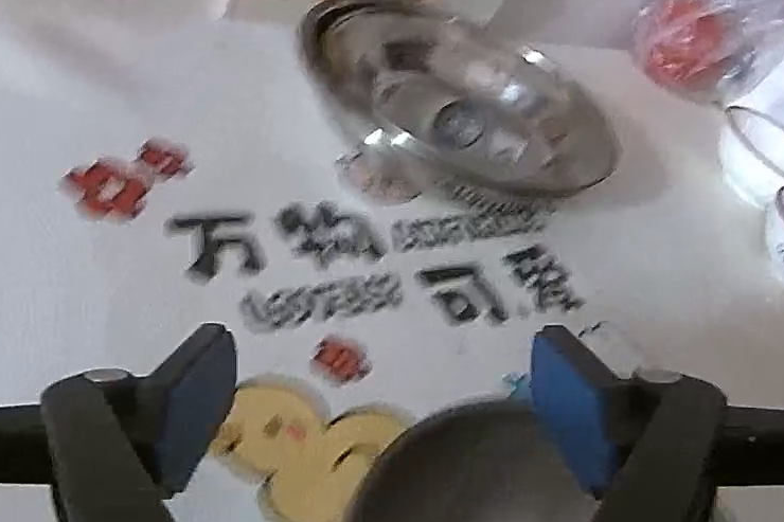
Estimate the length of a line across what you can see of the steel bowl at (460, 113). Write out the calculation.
Physical span ≈ 15.7 cm
Opposite edges: (300, 41), (605, 176)
Span in the image = sqrt((605 - 300)^2 + (176 - 41)^2) = 334 px
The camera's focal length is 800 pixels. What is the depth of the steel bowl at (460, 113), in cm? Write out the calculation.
Depth = focal length * physical span / span in the image = 800 * 15.7 / 334 = 37.6 cm
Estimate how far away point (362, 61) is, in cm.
39.2
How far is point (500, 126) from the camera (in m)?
0.42
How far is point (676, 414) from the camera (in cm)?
8.9
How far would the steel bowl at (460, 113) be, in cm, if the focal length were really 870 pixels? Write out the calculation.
Depth = focal length * physical span / span in the image = 870 * 15.7 / 334 = 40.9 cm
